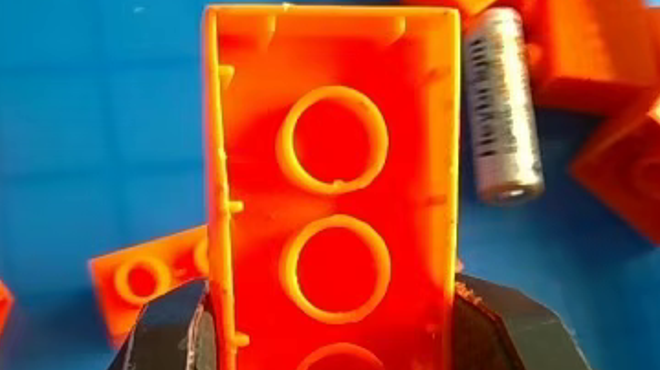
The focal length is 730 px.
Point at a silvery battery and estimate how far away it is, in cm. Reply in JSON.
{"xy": [506, 147], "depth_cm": 15.7}
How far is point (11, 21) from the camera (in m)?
0.162
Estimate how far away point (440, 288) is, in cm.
9.1
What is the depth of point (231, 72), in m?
0.093
